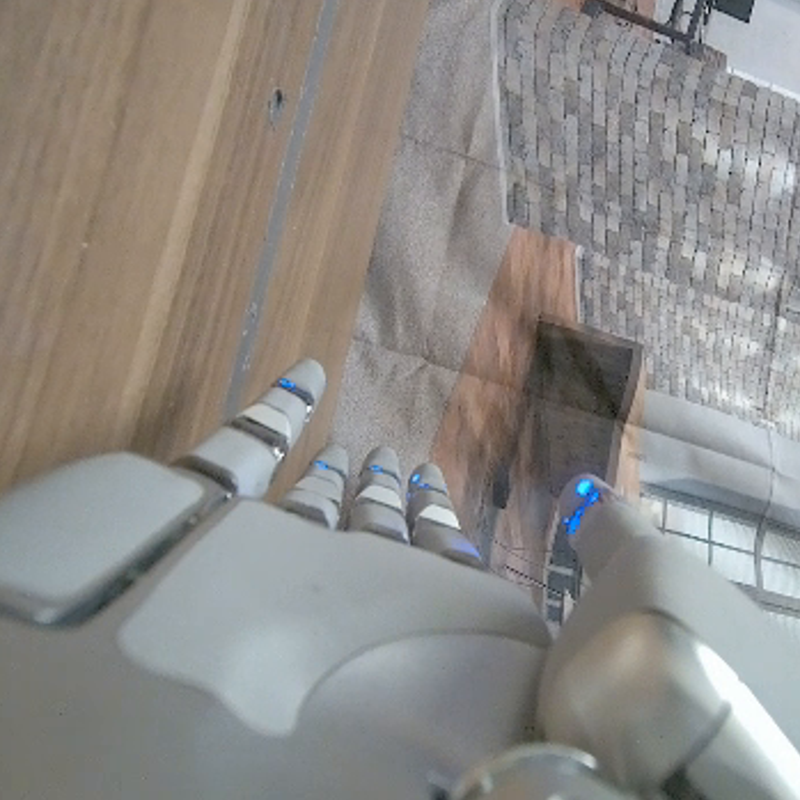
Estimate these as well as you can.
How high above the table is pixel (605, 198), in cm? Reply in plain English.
It's 24.1 centimetres up.
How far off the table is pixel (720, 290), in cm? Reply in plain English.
Its height is 40.0 centimetres.
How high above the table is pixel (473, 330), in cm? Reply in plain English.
It's 12.0 centimetres up.
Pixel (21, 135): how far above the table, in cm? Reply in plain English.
It's 0.0 centimetres up.
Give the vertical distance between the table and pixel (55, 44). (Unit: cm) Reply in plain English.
It's 0.0 centimetres up.
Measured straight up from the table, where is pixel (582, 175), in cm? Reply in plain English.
Its height is 21.0 centimetres.
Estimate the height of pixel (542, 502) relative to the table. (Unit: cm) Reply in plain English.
It's 23.0 centimetres up.
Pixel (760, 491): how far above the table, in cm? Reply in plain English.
It's 47.1 centimetres up.
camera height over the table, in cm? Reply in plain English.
It's 9.6 centimetres up.
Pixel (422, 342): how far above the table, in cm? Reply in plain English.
Its height is 6.8 centimetres.
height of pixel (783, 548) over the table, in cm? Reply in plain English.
Its height is 51.3 centimetres.
